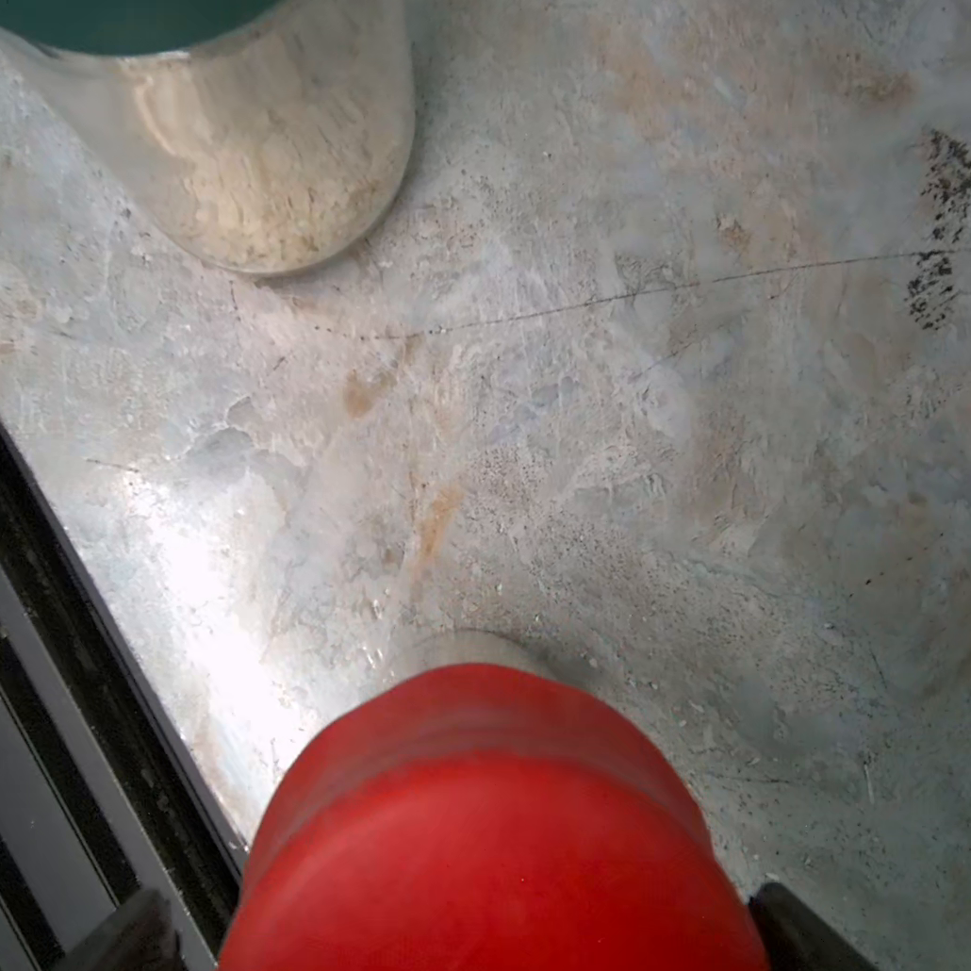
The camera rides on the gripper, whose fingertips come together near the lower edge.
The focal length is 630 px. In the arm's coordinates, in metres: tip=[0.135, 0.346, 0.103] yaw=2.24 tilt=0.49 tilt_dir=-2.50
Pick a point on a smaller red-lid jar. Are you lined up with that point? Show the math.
Smaller red-lid jar: pixel (485, 902)
Spot straight below the gripper: (448, 921)
Gap right in the picture ≈ 0.003 m
Gap up in the picture ≈ 0.017 m
Picture right, in the arm's axes = (cos(yaw), sin(yaw)) = (cos(2.24), sin(2.24)) = (-0.620, 0.784)
Picture up, in the arm's axes = (-sin(yaw), cos(yaw)) = (-0.784, -0.620)
Move = gap right × picture right + gap up × picture up = 0.003 × (-0.620, 0.784) + 0.017 × (-0.784, -0.620) = (-0.015, -0.008) m
Goal = tip + move = (0.135, 0.346) + (-0.015, -0.008) = (0.120, 0.338) m
Length of the move = √((-0.015)² + (-0.008)²) = 0.017 m
Lined up (within 0.02 m)? 0.017 < 0.02, so yes
